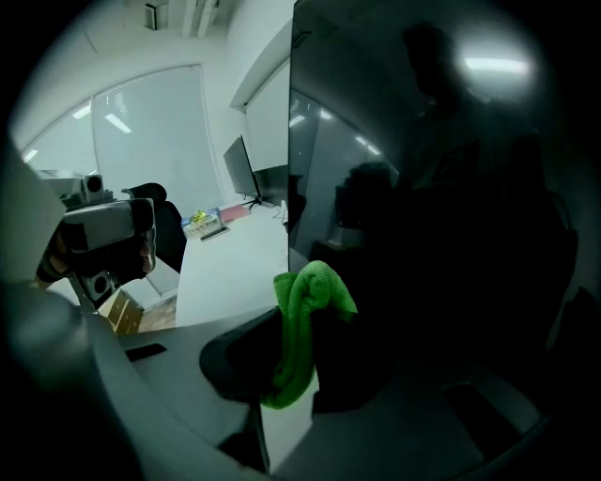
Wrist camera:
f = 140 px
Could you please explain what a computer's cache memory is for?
It keeps frequently used data close to the processor so that it can be reached more quickly.

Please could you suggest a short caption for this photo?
Green cloth against a dark screen in an office

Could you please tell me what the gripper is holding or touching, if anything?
A green cloth

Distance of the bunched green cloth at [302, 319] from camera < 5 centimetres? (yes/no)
No.

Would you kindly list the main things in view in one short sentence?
There is a large glossy black screen, a green cloth, a white desk, a monitor, a black chair and a frosted glass panel.

